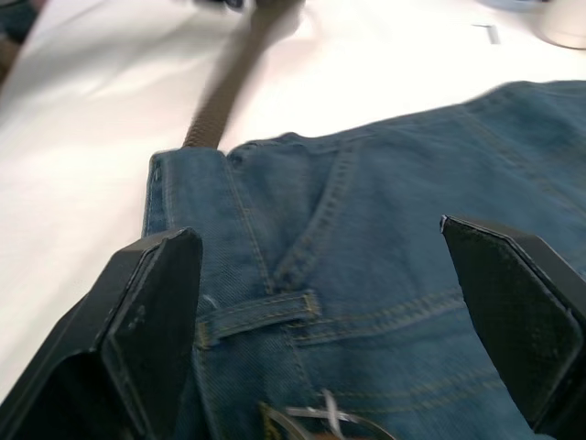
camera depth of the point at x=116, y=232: 0.208 m
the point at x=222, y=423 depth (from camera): 0.132 m
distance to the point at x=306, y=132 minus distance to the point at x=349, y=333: 0.118 m
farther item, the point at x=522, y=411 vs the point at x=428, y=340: the point at x=428, y=340
